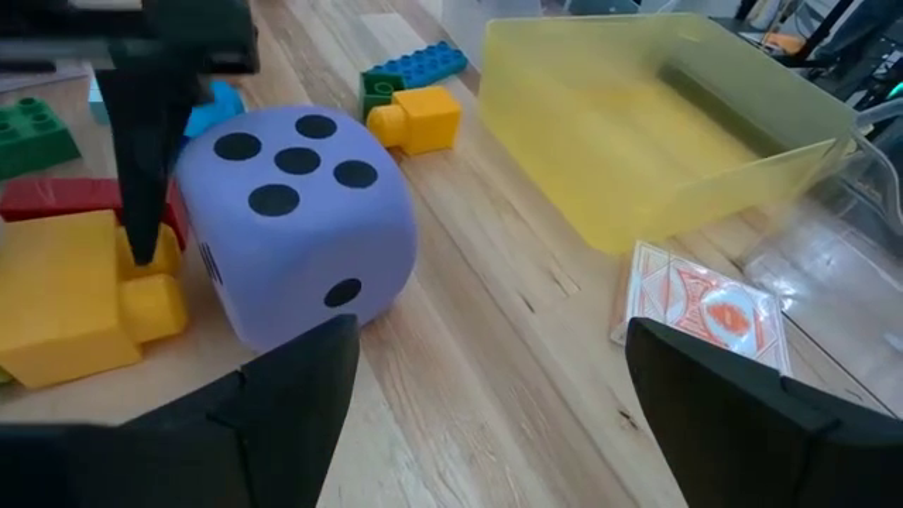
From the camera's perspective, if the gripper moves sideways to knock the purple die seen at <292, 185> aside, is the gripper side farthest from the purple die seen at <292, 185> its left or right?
right
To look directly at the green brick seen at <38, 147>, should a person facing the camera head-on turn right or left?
right
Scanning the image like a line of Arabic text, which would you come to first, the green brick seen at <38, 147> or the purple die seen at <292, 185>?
the purple die
